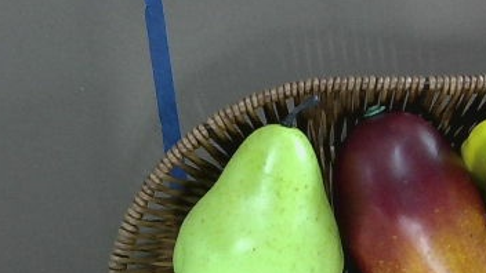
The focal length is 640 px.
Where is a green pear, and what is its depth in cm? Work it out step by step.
Position in the image: (258, 248)
Opposite edges: (175, 253), (331, 206)
Span in pixels = √((331 − 175)² + (253 − 206)²) = 163 px
Real span ≈ 7.3 cm
Depth = focal length × real span / span in pixels = 640 × 7.3 / 163 = 28.7 cm
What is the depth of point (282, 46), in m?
0.336
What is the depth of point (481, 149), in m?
0.278
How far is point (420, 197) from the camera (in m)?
0.272
